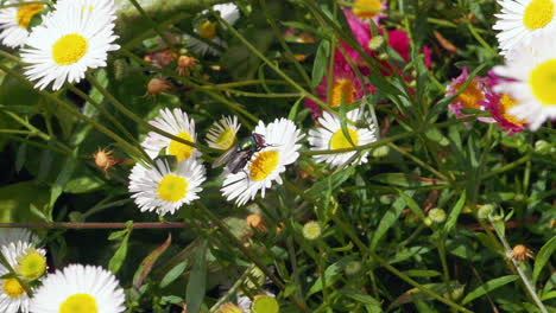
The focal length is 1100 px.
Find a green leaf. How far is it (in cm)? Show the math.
Location: (488, 287)
Edges: (461, 301), (517, 275)
Size in the image = sqrt((517 - 461)^2 + (301 - 275)^2) = 62 px
True size: about 1.1 cm
Depth = focal length * true size / size in the image = 1100 * 1.1 / 62 = 19.5 cm
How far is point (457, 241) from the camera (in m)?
0.20
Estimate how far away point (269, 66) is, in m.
0.23
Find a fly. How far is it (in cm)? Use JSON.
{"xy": [240, 153], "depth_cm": 17.8}
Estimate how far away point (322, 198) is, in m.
0.18
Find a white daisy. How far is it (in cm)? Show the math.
Location: (265, 161)
Edges: (232, 199), (295, 125)
Size in the image = sqrt((295 - 232)^2 + (199 - 125)^2) = 97 px
True size: about 1.6 cm
Depth = focal length * true size / size in the image = 1100 * 1.6 / 97 = 18.1 cm
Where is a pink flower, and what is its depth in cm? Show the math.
Location: (501, 107)
Edges: (488, 72), (515, 133)
Size in the image = sqrt((515 - 488)^2 + (133 - 72)^2) = 67 px
True size: about 1.1 cm
Depth = focal length * true size / size in the image = 1100 * 1.1 / 67 = 18.1 cm
